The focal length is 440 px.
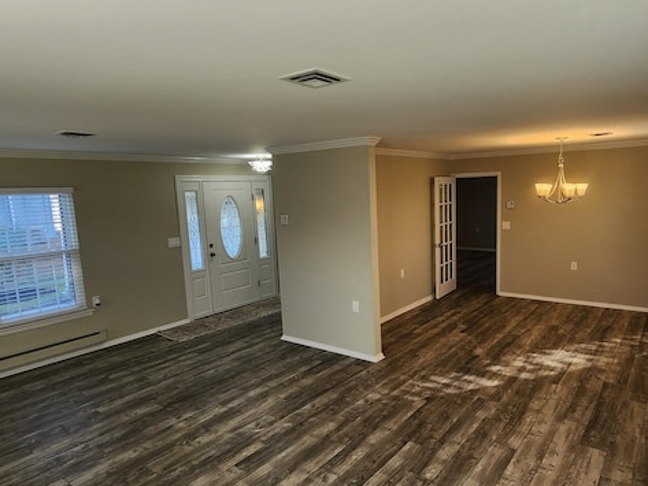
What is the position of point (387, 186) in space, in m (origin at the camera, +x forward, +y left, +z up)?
(5.89, -0.82, 0.74)

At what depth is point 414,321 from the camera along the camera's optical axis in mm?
5981

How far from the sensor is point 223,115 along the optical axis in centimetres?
281

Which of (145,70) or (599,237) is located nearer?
(145,70)

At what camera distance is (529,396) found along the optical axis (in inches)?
152

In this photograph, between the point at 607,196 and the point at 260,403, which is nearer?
the point at 260,403

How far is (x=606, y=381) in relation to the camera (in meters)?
4.10

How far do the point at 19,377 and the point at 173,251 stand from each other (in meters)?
2.29

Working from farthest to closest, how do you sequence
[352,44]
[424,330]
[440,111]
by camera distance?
1. [424,330]
2. [440,111]
3. [352,44]

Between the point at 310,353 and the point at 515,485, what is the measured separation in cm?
257

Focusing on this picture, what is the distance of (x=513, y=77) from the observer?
7.07 ft

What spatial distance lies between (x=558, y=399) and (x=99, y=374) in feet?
14.3

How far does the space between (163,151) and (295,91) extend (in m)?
3.46

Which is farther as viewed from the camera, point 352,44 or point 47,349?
point 47,349

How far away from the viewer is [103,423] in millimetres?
3528

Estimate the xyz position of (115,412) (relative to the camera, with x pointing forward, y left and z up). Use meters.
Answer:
(3.70, 1.80, -1.47)

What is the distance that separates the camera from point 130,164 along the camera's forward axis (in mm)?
5415

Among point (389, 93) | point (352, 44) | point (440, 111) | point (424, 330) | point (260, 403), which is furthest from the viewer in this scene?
point (424, 330)

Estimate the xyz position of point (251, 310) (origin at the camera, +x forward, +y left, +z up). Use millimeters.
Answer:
(6825, 1142, -1048)

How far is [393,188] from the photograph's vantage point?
6.01 m

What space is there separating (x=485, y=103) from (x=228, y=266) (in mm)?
4890

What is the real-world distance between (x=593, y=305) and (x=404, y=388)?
12.7ft

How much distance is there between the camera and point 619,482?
277cm
